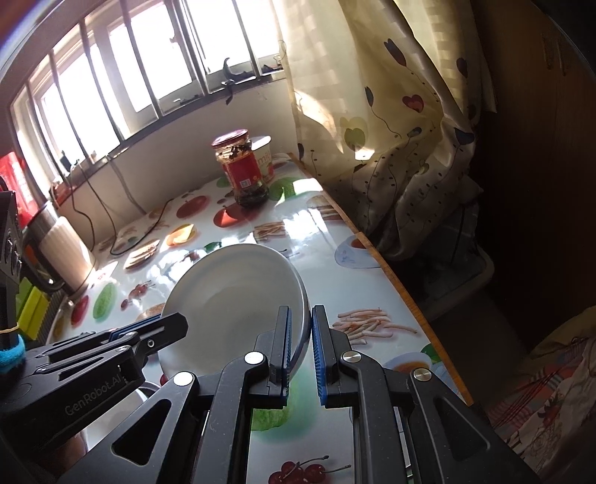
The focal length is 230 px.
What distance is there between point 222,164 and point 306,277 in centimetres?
24.0

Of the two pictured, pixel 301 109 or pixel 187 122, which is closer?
pixel 301 109

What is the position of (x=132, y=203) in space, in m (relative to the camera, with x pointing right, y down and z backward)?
(-0.507, -0.152, -0.557)

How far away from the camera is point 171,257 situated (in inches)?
14.33

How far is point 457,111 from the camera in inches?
10.49

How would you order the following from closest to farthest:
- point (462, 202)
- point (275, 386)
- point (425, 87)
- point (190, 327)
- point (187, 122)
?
1. point (275, 386)
2. point (190, 327)
3. point (425, 87)
4. point (187, 122)
5. point (462, 202)

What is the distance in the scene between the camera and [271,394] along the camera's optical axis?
64 millimetres

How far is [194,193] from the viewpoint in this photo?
54.0 cm

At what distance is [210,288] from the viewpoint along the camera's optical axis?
0.16 m

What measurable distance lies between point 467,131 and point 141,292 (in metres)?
0.65

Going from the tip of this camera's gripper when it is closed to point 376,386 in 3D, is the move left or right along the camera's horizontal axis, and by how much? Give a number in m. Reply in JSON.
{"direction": "right", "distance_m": 0.023}

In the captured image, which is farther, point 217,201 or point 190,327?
point 217,201

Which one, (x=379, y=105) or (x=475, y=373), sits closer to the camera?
(x=379, y=105)

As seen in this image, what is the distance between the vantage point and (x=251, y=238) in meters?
0.34

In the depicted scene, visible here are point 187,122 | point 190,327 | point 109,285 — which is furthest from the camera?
point 187,122

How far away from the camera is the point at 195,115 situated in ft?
1.54

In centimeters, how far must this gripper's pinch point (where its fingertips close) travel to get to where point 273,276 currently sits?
3.1

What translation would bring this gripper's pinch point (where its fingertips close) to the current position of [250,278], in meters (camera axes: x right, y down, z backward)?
(-0.033, -0.019, -0.024)

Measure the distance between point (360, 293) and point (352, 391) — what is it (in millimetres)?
170

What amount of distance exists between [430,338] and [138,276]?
1.496 ft

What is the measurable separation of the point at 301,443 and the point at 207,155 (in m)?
0.63

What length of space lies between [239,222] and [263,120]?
0.33 m

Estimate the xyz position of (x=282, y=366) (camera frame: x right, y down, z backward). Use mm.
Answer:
(-5, 41, -76)

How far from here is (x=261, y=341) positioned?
91mm

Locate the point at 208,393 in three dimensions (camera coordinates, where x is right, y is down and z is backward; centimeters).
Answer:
(-2.9, 4.6, -6.1)

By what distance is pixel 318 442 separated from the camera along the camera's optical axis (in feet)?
0.45

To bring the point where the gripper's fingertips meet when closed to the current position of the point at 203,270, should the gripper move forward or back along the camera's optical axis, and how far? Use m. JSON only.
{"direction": "forward", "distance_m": 0.029}
